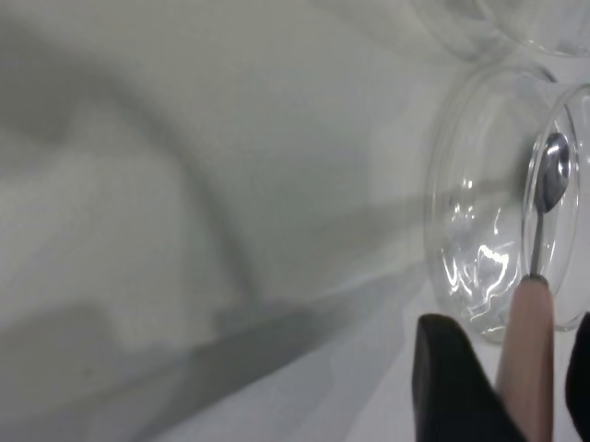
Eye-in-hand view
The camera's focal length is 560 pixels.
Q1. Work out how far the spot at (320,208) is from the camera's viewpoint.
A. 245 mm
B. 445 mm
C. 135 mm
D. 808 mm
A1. C.

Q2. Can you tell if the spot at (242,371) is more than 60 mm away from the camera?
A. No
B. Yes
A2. B.

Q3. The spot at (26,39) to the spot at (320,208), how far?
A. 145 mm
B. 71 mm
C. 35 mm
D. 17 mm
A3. B.

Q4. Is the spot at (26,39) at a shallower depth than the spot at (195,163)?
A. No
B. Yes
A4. B.

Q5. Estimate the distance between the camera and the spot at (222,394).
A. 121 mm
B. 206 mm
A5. A.

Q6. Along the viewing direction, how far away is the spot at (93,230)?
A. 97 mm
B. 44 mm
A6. A.

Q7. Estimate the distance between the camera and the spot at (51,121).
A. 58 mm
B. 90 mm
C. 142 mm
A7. B.

